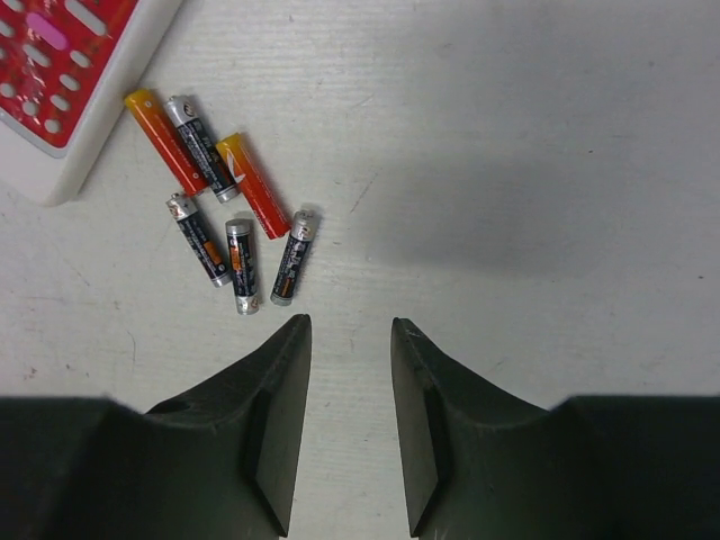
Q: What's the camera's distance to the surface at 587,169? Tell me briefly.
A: The camera depth at the surface at 587,169 is 161 mm.
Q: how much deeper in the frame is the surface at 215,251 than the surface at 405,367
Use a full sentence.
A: From the viewpoint, the surface at 215,251 is farther than the surface at 405,367 by approximately 86 mm.
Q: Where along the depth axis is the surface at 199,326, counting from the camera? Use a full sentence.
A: The surface at 199,326 has a depth from the camera of 215 mm.
